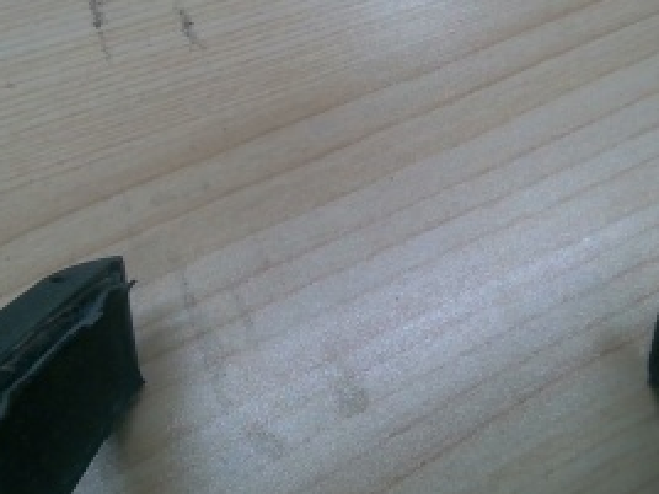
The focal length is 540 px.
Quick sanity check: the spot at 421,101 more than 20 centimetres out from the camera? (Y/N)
N
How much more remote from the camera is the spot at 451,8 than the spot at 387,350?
3.9 centimetres
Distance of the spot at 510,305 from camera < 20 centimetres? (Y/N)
Y
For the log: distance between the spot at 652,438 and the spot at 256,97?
10.7 centimetres
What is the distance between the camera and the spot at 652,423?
9.4 centimetres
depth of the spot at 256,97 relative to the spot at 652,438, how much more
3.4 centimetres
